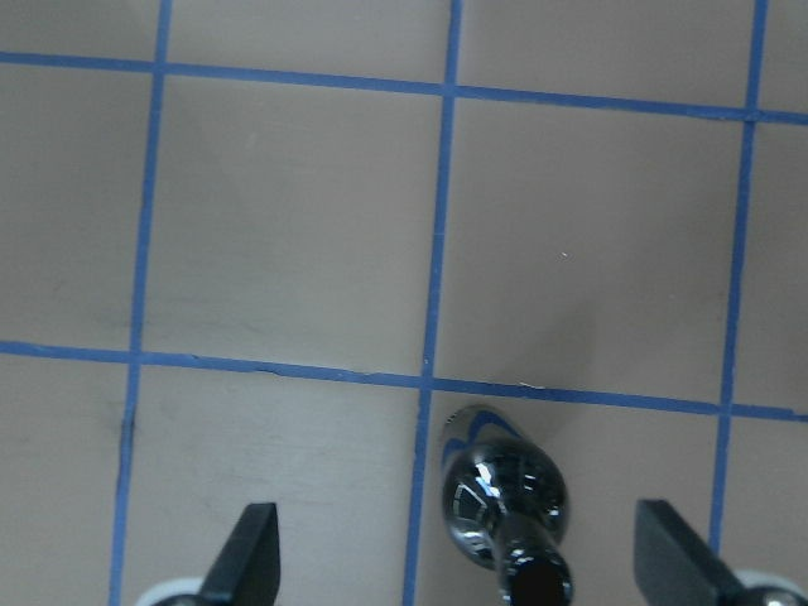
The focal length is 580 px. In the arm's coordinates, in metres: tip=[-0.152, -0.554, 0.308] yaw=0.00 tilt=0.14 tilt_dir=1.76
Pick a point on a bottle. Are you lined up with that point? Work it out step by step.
Bottle: pixel (505, 499)
Spot straight below the gripper: (433, 386)
Error right in the image ~ 0.035 m
Error up in the image ~ -0.040 m
Image right, in the arm's axes = (cos(yaw), sin(yaw)) = (cos(0.00), sin(0.00)) = (1.000, 0.000)
Image up, in the arm's axes = (-sin(yaw), cos(yaw)) = (0.000, 1.000)
Move = error right * image right + error up * image up = 0.035 * (1.000, 0.000) + (-0.040) * (0.000, 1.000) = (0.035, -0.040) m
Goal = tip + move = (-0.152, -0.554) + (0.035, -0.040) = (-0.117, -0.594) m
Distance to move = sqrt(0.035**2 + (-0.040)**2) = 0.053 m
Lined up (within 0.02 m)? 0.053 >= 0.02, so no
